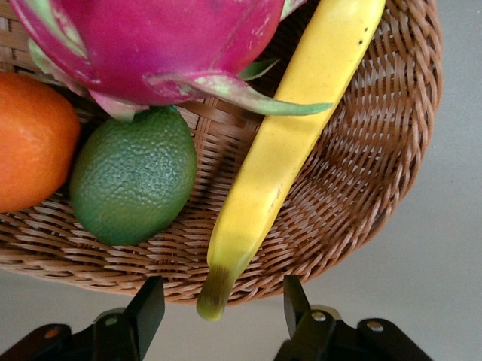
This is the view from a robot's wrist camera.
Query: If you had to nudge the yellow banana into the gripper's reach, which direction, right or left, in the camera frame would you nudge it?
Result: Left
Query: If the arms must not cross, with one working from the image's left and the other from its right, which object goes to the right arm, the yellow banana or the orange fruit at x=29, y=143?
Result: The yellow banana
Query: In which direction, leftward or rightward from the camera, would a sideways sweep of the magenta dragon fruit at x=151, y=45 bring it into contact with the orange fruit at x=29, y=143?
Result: Leftward
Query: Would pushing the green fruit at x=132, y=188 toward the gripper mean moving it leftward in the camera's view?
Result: No
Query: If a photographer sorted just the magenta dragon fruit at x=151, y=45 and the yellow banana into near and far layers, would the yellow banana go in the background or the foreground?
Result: The background
